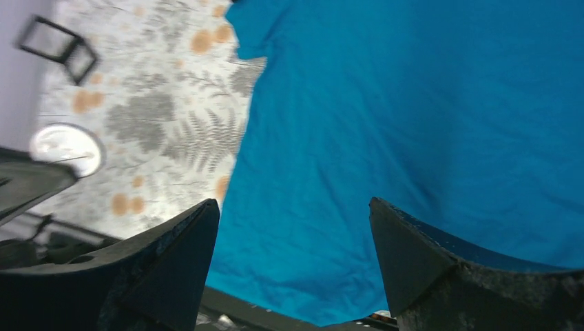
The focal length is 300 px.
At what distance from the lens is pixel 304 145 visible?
1.297 feet

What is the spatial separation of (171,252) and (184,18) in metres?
0.49

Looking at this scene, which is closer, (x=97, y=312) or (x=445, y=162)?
(x=97, y=312)

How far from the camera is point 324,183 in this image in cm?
38.2

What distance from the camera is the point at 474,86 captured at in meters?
0.33

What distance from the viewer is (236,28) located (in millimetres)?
436

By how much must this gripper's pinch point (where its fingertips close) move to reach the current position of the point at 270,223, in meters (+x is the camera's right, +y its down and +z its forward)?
(-0.032, 0.055, 0.254)

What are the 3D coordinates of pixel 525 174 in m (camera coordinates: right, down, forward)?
(0.241, 0.006, 0.307)

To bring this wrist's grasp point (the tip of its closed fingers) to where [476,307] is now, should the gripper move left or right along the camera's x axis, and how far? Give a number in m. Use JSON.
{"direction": "right", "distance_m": 0.039}

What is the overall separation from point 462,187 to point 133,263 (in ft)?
1.11

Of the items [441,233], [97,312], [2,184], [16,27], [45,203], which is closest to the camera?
[97,312]

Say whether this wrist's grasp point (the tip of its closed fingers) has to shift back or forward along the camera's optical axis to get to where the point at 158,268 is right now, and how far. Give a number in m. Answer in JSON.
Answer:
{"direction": "back", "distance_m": 0.063}

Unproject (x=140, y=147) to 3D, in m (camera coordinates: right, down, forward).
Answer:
(-0.259, -0.036, 0.496)

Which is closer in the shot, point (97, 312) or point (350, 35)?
point (97, 312)

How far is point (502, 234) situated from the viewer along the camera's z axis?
30.8cm

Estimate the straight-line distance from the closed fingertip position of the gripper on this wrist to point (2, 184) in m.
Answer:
0.20

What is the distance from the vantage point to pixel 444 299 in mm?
75

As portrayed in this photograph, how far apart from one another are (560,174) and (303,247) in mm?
289

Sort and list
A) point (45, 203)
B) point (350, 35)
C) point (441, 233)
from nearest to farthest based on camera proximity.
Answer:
point (441, 233), point (350, 35), point (45, 203)

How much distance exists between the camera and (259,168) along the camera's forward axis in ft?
1.36

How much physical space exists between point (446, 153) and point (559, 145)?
10.4cm

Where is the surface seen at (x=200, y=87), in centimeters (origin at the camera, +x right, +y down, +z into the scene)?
(-14.8, -12.6, 46.2)

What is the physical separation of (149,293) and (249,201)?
1.101 feet

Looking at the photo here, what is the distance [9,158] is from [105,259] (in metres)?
0.19

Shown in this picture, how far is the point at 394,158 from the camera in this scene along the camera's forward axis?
0.35m

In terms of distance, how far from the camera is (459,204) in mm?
326
